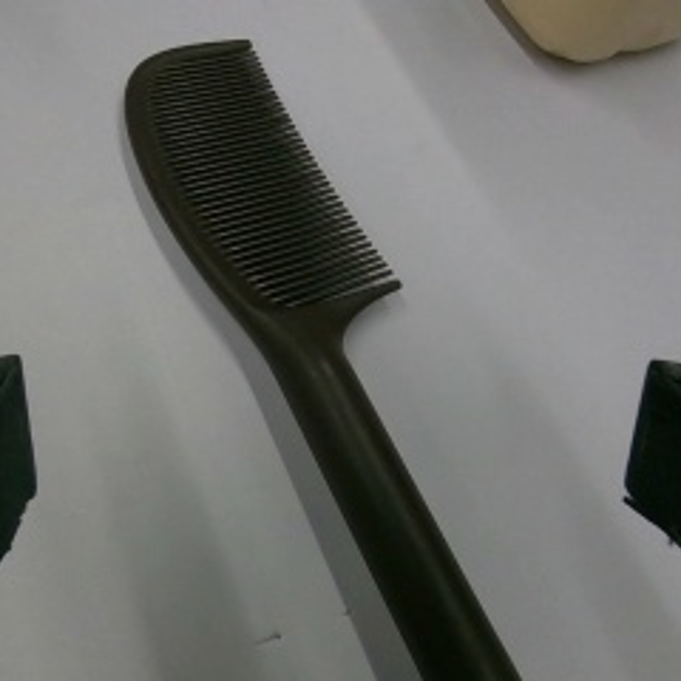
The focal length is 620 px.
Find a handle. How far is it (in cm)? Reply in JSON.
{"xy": [452, 639], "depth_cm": 12.8}
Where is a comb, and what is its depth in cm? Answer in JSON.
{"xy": [276, 245], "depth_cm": 17.1}
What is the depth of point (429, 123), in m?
0.21
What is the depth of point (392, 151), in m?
0.20
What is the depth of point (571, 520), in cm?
16.0
